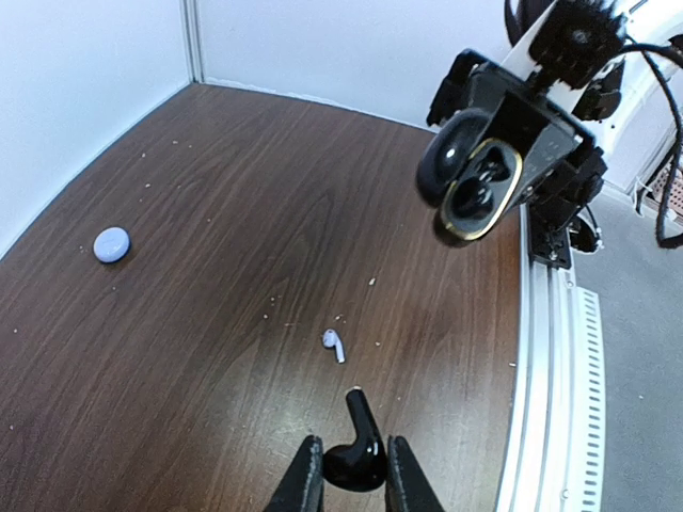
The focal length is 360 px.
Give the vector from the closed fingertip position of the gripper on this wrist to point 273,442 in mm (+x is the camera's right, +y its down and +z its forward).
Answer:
(-70, 103, 197)

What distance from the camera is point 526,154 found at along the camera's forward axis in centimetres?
16.0

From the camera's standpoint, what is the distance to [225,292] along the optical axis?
377 millimetres

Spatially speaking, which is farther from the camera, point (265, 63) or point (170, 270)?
point (265, 63)

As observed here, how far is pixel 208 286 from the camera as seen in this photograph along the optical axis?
1.244 feet

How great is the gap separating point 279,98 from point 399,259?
437 mm

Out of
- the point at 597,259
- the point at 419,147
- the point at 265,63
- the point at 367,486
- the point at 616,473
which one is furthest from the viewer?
the point at 265,63

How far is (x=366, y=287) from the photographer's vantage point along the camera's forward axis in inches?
15.77

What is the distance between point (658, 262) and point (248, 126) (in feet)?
2.567

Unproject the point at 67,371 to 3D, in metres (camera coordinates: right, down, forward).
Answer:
(-0.305, 0.113, 0.293)

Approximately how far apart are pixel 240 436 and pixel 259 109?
1.832ft

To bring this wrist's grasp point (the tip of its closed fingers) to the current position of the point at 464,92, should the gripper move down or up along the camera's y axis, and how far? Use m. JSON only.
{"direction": "up", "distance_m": 0.155}

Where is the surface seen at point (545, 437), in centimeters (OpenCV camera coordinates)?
(20.0, 17.6, 30.5)

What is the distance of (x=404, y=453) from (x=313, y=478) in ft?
0.078

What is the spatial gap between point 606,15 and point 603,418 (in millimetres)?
400

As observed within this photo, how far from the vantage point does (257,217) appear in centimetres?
44.9

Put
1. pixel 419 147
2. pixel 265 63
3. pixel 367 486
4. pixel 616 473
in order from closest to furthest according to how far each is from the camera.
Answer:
pixel 367 486
pixel 616 473
pixel 419 147
pixel 265 63

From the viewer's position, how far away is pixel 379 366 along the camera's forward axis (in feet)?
1.131

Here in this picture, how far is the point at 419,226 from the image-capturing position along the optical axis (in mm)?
466

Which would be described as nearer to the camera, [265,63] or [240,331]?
[240,331]

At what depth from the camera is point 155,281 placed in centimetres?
37.5

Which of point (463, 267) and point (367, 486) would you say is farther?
point (463, 267)

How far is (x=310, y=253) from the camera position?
1.381 feet

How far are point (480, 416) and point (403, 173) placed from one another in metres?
0.363

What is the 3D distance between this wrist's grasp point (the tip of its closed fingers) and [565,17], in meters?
0.189

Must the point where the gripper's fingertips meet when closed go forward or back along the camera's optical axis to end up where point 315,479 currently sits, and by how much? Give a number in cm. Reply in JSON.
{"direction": "back", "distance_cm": 1.8}

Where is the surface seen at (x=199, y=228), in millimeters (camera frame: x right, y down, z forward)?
(-193, -48, 427)
